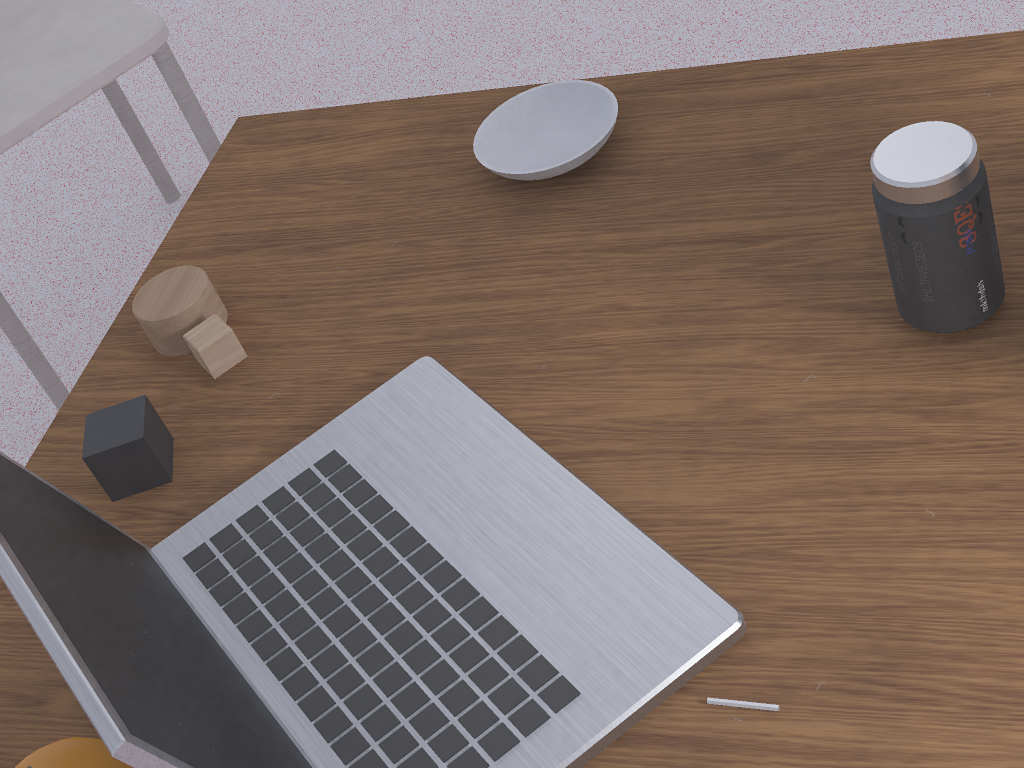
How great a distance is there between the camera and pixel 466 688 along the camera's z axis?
2.811 feet

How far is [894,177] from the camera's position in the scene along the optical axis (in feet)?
2.904

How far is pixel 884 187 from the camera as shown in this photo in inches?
35.09

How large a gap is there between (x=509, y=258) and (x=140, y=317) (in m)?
0.256

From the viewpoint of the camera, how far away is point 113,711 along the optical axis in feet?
2.202

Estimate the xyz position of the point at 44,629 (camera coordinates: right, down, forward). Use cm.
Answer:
(-19.7, 10.3, 71.1)

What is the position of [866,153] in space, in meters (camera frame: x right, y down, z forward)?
(0.229, -0.149, 1.087)

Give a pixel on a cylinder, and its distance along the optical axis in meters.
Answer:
[176, 307], 1.146 meters

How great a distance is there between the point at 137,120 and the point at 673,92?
1.751 m

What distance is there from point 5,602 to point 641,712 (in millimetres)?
434

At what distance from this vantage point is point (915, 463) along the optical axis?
0.887m

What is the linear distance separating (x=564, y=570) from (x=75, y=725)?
291 mm

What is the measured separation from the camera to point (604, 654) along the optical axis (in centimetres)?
84.6

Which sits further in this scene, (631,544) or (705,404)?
(705,404)

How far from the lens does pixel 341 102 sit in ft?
9.656

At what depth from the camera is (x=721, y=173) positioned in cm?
112.1

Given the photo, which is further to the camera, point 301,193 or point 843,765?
point 301,193

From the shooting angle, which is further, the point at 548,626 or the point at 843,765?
the point at 548,626
